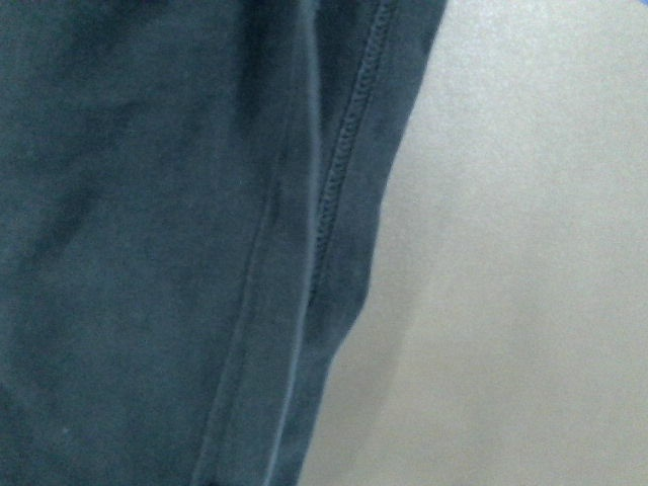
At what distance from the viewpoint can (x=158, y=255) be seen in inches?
5.15

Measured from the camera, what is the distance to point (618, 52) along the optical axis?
0.512ft

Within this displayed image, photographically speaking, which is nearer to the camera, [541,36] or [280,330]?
[280,330]

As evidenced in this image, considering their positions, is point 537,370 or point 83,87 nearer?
point 83,87

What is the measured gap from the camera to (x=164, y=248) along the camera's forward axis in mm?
131

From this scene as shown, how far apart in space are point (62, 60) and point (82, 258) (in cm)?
5.3

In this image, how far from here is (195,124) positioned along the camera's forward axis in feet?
0.44

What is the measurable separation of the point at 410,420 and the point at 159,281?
0.09 m

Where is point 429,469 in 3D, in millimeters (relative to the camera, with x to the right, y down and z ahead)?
(35, 75, 155)

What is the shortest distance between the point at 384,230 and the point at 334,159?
2.8 centimetres

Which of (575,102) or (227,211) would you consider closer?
(227,211)

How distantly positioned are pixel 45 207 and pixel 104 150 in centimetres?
2.2

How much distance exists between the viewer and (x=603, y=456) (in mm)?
164

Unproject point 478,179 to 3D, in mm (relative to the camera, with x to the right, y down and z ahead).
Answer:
(50, -20, 152)

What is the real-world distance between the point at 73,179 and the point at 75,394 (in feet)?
0.20

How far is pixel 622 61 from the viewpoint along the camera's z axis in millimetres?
157

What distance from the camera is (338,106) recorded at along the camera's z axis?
13.9 centimetres

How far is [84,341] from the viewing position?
0.426 ft

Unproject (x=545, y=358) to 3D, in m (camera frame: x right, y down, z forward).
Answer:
(0.074, 0.040, 0.158)

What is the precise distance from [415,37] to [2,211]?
127 mm

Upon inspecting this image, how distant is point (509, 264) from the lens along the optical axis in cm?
15.5
